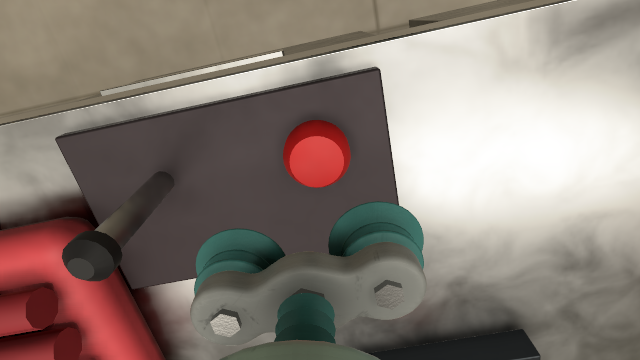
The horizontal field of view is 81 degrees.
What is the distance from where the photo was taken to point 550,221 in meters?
0.290

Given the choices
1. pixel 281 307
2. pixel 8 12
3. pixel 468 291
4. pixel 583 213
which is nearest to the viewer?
pixel 281 307

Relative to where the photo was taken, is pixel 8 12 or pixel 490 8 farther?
pixel 8 12

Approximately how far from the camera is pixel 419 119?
25.7 centimetres

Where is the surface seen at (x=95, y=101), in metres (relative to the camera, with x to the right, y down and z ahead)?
(-0.157, -0.055, 0.261)

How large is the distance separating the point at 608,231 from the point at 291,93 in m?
0.269

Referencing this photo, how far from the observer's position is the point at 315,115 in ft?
0.797

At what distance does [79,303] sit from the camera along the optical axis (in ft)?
0.853

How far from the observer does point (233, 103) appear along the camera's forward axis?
239 mm

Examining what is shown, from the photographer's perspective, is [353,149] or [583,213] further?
[583,213]

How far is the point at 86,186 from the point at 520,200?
1.039 feet

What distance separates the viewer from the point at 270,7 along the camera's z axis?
1.026m

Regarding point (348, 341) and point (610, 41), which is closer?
point (610, 41)

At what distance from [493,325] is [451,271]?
2.94 inches

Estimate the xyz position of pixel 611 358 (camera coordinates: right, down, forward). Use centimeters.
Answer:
(27.3, 16.7, 34.9)

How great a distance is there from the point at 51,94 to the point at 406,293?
1338 mm

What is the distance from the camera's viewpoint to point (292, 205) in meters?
0.269

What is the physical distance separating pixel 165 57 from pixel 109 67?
0.170 m

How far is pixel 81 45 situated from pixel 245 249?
121.3 cm

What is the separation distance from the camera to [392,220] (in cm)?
12.2

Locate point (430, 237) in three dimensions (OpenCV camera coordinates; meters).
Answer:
(0.087, 0.045, 0.295)

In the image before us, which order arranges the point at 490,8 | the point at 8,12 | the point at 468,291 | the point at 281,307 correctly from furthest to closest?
the point at 8,12 → the point at 490,8 → the point at 468,291 → the point at 281,307

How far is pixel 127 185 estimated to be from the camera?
0.859 ft
